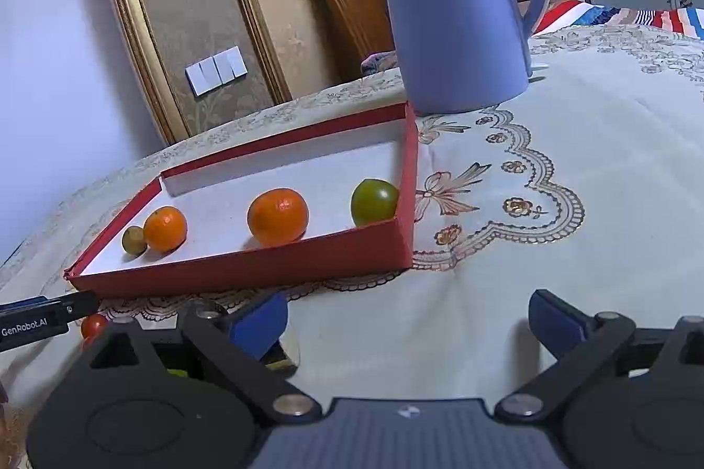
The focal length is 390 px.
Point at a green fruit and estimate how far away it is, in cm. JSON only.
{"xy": [373, 201], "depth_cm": 22.6}
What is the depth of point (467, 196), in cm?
25.6
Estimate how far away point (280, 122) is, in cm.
56.3
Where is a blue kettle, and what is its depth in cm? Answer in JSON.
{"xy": [456, 8], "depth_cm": 36.0}
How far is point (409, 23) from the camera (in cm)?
38.8
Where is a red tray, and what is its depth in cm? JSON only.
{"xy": [246, 269], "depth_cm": 21.5}
